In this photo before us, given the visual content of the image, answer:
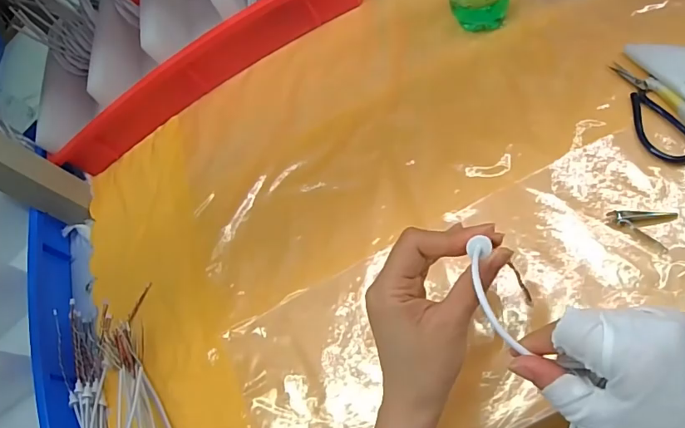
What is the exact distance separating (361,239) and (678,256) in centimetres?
26.1

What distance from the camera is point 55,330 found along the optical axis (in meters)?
0.482

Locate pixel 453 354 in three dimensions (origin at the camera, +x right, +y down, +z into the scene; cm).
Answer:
(6.3, 8.1, 28.2)

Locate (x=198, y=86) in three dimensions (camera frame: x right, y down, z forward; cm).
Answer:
(-17.4, -15.3, 58.1)

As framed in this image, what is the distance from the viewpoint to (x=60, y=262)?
564 millimetres

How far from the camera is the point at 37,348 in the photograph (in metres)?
0.463

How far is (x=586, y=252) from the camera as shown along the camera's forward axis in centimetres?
36.3

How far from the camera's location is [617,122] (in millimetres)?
392

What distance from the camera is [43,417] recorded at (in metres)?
0.432

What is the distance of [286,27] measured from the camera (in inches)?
21.87

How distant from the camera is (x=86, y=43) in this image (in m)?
0.619

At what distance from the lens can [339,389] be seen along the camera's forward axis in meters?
0.400

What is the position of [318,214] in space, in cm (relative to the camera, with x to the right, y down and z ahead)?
(-2.1, 0.1, 46.3)
